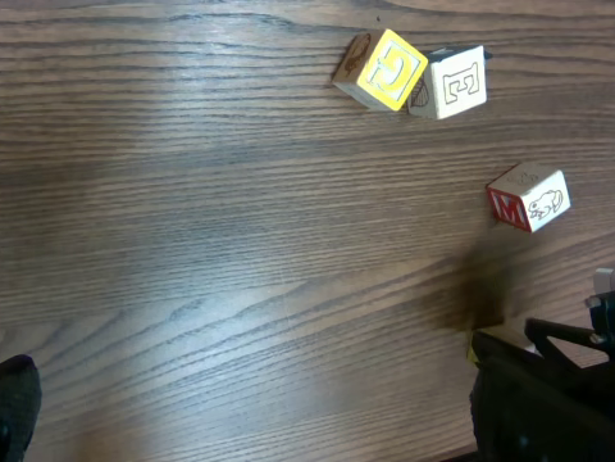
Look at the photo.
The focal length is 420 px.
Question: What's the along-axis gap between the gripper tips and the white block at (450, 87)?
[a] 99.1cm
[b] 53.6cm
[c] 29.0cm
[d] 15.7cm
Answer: [d]

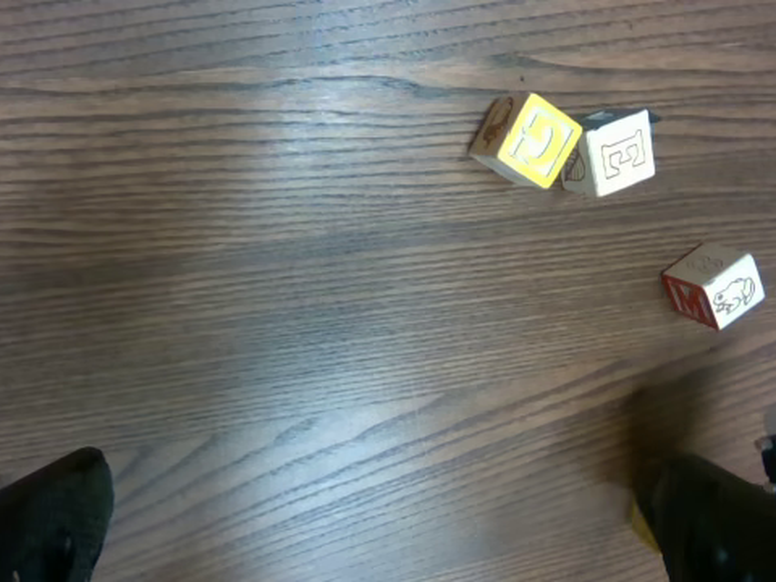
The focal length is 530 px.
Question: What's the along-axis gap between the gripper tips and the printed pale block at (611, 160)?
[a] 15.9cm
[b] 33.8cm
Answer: [a]

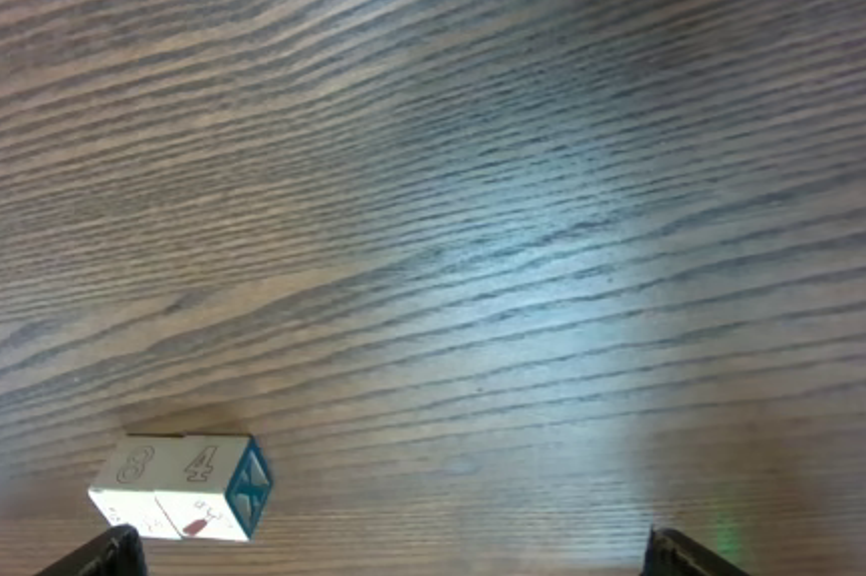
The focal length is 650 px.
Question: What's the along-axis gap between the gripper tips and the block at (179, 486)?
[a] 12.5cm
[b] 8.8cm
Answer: [a]

